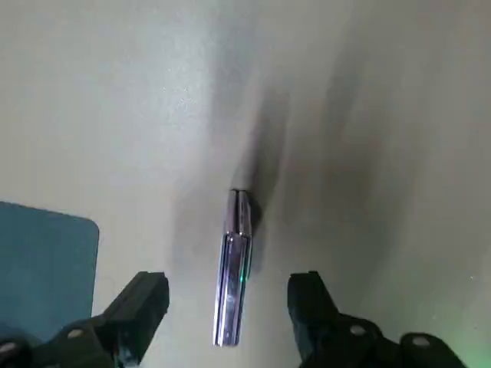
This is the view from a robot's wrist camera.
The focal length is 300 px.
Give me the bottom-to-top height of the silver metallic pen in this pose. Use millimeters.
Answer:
87 millimetres
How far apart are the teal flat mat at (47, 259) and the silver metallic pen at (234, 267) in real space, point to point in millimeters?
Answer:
187 millimetres
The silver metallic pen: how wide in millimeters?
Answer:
17 millimetres
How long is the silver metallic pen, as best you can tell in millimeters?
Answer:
107 millimetres
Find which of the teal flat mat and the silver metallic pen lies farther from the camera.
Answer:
the teal flat mat
